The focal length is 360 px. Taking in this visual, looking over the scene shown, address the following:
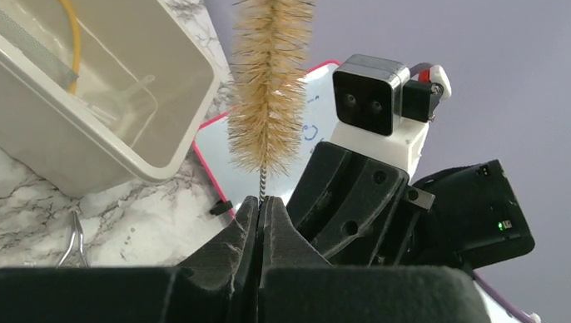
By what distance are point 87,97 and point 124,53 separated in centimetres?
7.3

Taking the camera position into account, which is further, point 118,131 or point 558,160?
point 558,160

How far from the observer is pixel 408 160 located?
22.0 cm

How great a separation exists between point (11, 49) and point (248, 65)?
9.00 inches

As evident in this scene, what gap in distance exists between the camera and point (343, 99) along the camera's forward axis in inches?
9.00

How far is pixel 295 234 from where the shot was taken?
0.329 feet

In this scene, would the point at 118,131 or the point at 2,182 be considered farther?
the point at 118,131

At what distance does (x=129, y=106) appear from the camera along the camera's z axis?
1.639ft

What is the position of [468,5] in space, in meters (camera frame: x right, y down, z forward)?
(0.310, -0.265, 0.608)

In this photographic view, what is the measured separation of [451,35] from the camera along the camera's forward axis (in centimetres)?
62.6

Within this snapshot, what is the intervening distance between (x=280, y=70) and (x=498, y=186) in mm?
186

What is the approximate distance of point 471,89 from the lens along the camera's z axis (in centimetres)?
62.4

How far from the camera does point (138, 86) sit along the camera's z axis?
1.600 feet

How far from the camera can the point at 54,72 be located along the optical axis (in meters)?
0.42

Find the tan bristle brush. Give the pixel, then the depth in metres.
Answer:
[271,55], 0.118 metres

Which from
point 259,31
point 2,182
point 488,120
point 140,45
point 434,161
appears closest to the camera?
point 259,31

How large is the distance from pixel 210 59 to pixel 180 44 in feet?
0.13

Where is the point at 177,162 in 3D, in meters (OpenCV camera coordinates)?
(-0.105, 0.001, 0.349)
